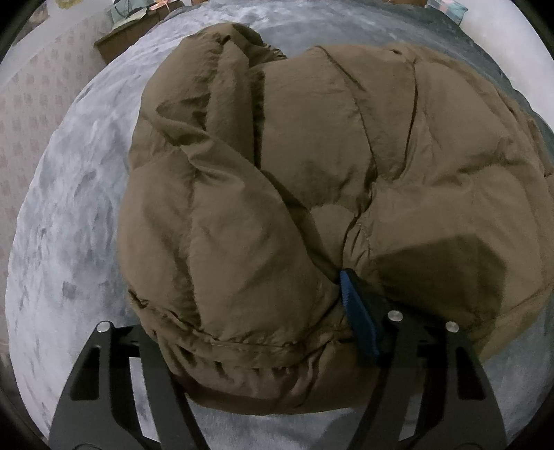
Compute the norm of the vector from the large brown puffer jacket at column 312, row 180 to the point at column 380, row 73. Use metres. 0.119 metres
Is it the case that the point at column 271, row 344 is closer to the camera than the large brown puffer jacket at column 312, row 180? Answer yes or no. Yes
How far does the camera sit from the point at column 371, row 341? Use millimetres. 60 millimetres
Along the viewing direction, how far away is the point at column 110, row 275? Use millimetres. 148 millimetres
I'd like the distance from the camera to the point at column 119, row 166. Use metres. 0.197 metres
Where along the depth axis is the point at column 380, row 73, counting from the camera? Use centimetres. 13.1 centimetres
